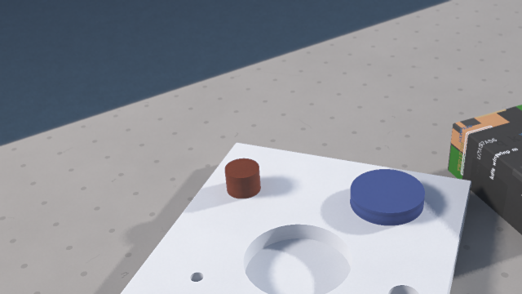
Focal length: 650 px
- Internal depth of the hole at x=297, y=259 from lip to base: 1.0 cm
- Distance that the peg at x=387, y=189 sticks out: 0.9 cm
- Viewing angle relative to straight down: 57 degrees
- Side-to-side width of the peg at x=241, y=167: 2.0 cm
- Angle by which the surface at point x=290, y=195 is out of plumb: 90 degrees
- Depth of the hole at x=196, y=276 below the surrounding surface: 0.4 cm
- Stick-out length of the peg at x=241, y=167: 1.5 cm
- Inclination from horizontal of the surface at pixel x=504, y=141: 0 degrees
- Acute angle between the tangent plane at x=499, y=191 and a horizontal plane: 90 degrees
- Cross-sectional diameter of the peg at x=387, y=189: 4.0 cm
